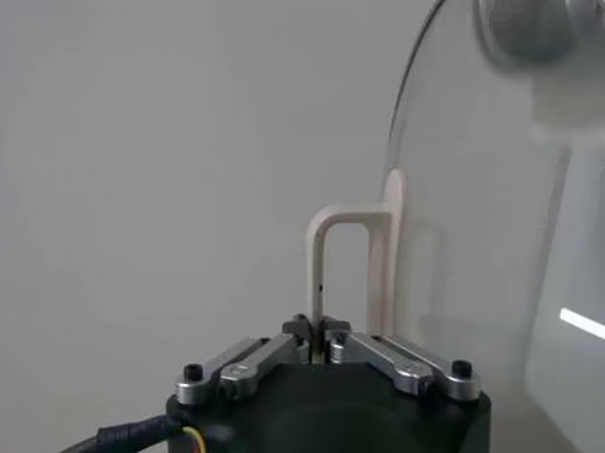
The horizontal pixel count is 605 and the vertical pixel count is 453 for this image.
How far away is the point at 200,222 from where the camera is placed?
0.593 m

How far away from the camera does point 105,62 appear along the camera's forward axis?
54.0 centimetres

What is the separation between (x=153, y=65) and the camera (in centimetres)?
54.0

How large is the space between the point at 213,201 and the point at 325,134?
7.27 inches

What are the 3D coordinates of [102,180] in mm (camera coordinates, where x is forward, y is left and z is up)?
(579, 290, 67)

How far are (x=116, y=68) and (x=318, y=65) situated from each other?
27.3cm

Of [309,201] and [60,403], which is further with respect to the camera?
[60,403]

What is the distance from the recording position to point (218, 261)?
0.607 metres

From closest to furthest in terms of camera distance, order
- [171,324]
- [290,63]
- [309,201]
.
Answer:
[290,63] < [309,201] < [171,324]

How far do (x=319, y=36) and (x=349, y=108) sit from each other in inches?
3.89

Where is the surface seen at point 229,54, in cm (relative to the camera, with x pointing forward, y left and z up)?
(53.4, 9.6, 22.6)

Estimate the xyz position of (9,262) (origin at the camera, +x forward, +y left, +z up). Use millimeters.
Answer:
(613, 458, -56)

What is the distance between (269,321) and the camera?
63.2 cm

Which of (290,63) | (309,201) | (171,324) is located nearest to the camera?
(290,63)

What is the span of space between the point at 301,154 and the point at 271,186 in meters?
0.061

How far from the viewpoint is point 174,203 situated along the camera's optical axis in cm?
58.7

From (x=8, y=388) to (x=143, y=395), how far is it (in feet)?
0.772

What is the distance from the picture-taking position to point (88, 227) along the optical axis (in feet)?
1.959

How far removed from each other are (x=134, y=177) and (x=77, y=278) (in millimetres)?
192

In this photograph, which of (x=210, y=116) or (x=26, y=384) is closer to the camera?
(x=210, y=116)

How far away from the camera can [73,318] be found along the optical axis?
634 millimetres

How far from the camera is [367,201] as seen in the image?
1.910 ft

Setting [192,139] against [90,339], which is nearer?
[192,139]
